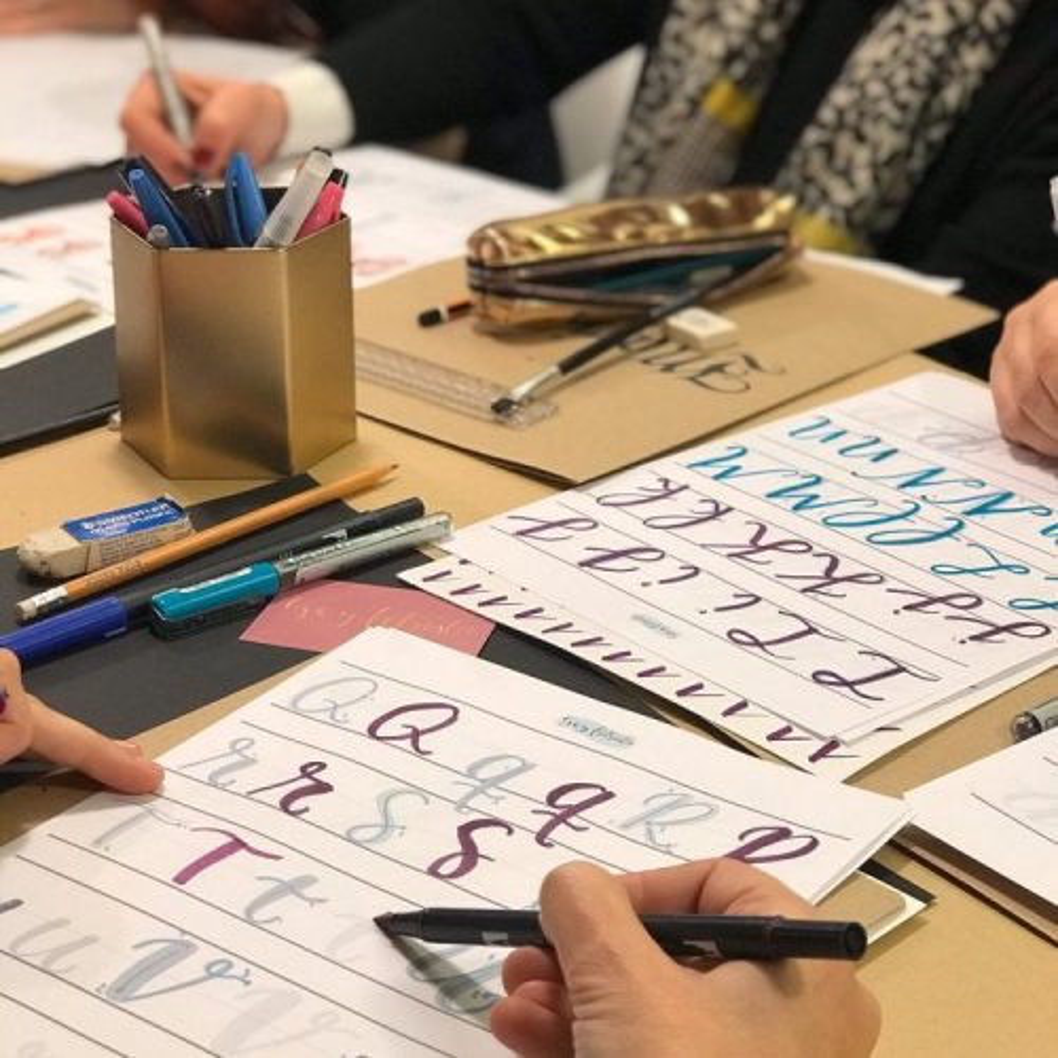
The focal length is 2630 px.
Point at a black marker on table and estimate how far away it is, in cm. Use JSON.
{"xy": [659, 925], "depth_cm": 77.2}
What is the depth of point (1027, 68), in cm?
149.0
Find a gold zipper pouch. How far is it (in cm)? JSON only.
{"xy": [625, 254], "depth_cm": 125.7}
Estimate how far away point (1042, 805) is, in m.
0.884
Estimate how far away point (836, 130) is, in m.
1.545
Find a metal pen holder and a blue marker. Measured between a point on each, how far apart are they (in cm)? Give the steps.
Metal pen holder: pixel (235, 354), depth ≈ 105.9 cm
Blue marker: pixel (282, 576), depth ≈ 99.4 cm
Gap in the image plane ≈ 9.2 cm
Depth gap = 105.9 − 99.4 = 6.5 cm
Distance = √(gap in the image plane² + depth gap²) = √(9.2² + 6.5²) = 11.3 cm
